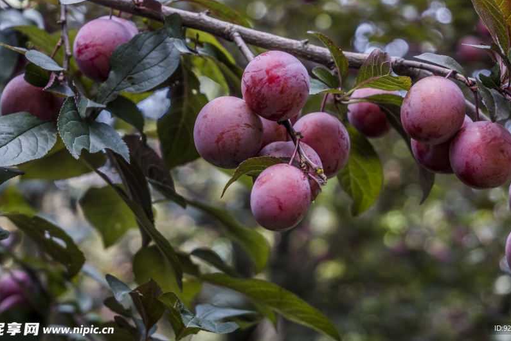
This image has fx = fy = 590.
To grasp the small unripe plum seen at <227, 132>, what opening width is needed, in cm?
3.2 centimeters.
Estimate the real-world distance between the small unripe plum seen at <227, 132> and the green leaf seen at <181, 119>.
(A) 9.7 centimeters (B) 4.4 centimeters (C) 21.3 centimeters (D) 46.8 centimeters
A
